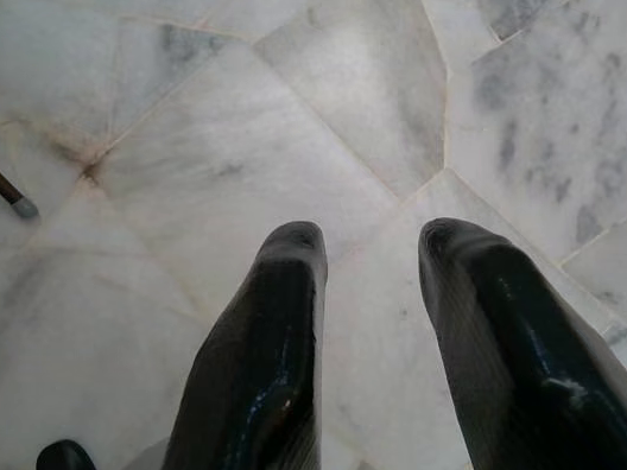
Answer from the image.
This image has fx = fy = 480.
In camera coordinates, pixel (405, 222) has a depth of 690 mm.
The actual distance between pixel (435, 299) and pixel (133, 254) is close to 675 mm.
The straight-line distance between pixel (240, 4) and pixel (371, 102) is 258 mm.
